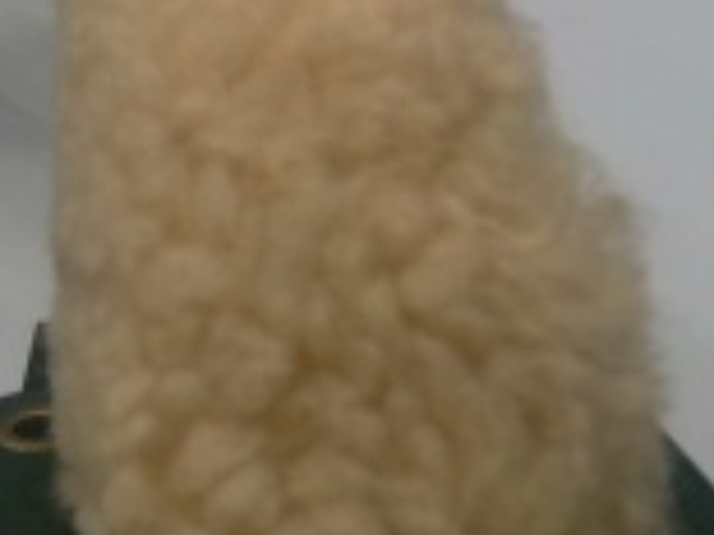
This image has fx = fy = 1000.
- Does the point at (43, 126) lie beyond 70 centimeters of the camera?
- No.
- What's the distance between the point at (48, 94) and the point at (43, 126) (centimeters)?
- 1.8 centimeters.
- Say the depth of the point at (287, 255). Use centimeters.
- 6.4 centimeters.
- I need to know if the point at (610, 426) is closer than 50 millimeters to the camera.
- No.
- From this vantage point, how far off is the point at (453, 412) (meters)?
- 0.063 meters.
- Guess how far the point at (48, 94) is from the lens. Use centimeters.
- 34.4 centimeters.
